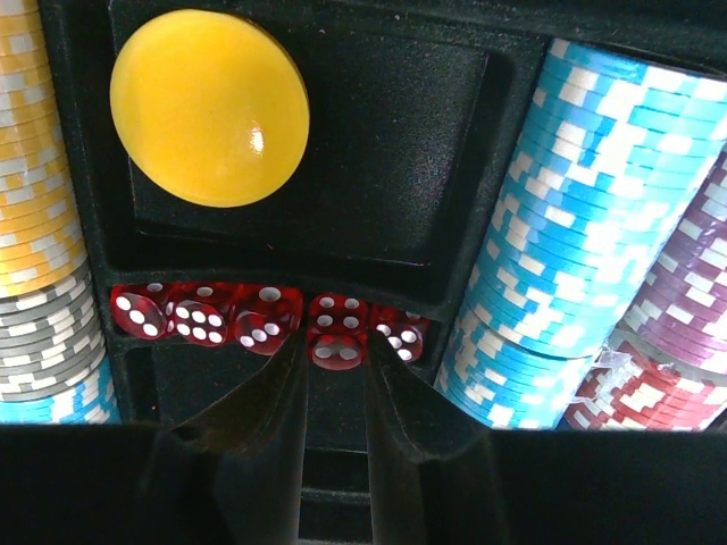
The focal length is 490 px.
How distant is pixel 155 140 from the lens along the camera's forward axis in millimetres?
124

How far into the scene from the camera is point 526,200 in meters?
0.112

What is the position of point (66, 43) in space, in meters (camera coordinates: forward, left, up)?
(0.100, 0.062, 0.048)

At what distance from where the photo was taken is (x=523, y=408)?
0.445 ft

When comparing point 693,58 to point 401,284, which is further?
point 401,284

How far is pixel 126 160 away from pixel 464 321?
10.3cm

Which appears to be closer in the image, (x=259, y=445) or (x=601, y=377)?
(x=259, y=445)

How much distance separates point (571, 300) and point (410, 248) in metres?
0.052

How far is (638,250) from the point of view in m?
0.109

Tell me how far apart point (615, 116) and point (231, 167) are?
0.293 feet

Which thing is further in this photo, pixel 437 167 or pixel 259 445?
pixel 437 167

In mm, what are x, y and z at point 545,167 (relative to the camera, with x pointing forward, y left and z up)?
(106, -38, 22)

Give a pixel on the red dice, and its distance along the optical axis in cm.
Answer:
(264, 321), 14.1 cm

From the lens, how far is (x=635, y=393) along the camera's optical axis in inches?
5.53

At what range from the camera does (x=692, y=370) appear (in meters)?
0.132

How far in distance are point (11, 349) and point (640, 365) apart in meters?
0.166

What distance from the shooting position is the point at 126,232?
0.139 m

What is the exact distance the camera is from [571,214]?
4.13 inches
